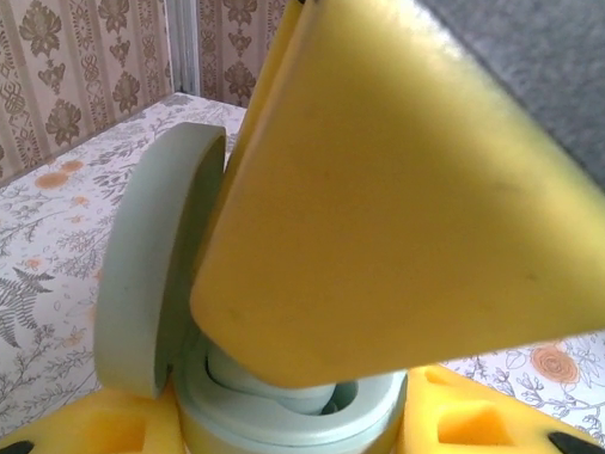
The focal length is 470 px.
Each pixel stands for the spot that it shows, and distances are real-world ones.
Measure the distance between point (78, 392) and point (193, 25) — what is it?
0.695 m

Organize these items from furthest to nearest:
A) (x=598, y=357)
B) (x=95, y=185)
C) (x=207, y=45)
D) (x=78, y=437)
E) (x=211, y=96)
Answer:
(x=211, y=96), (x=207, y=45), (x=95, y=185), (x=598, y=357), (x=78, y=437)

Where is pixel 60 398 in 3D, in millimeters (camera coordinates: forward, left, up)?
(358, 190, -135)

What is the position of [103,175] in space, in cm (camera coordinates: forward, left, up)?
(61.7, 27.1, 7.1)

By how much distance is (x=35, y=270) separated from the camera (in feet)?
1.526

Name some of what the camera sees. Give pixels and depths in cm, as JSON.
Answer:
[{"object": "mint-green charging case", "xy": [288, 435], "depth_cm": 6.3}]

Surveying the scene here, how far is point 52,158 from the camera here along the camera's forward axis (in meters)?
0.666

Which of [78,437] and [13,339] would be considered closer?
[78,437]

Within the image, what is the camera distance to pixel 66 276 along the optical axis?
0.463 meters

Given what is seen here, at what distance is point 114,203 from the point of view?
1.860 feet

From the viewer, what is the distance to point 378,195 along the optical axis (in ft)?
0.113

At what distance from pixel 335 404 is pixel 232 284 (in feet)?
0.125

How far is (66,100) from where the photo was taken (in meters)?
0.677

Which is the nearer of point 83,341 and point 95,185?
point 83,341

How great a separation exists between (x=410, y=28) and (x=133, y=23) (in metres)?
0.847

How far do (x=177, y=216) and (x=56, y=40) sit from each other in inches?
28.10

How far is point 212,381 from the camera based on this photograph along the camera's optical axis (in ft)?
0.229

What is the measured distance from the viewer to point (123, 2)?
2.371 ft
